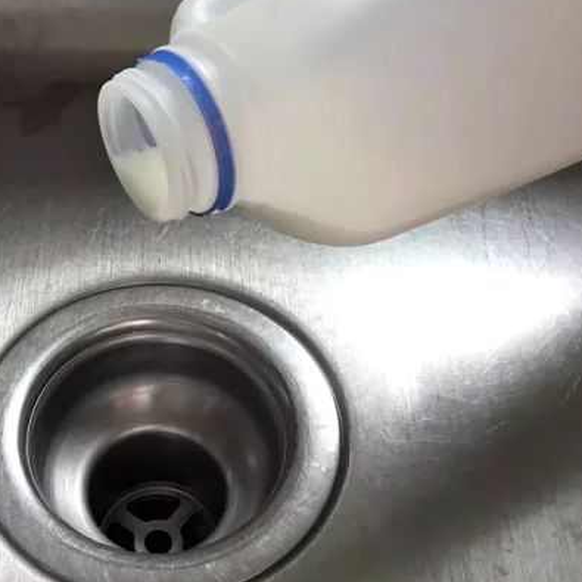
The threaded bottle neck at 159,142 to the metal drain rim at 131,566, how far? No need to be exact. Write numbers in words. one hundred twenty-five millimetres
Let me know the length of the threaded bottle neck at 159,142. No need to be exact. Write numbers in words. forty millimetres
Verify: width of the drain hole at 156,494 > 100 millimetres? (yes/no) no
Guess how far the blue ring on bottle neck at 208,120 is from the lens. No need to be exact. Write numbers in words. four hundred forty-five millimetres
